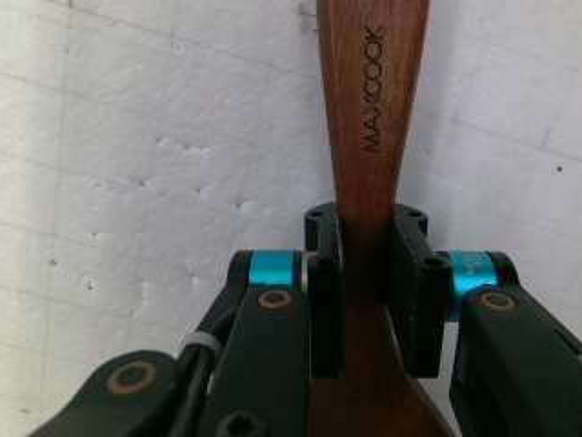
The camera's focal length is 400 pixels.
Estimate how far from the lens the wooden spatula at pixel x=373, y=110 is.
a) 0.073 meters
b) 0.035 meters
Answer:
a
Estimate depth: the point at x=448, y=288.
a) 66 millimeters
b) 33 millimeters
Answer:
a
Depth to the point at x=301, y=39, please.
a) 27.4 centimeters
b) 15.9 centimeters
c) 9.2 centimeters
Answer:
c
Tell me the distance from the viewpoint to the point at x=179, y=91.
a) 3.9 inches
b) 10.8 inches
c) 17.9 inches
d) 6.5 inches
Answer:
a
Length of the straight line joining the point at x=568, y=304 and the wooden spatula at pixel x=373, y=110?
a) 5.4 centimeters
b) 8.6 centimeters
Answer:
b
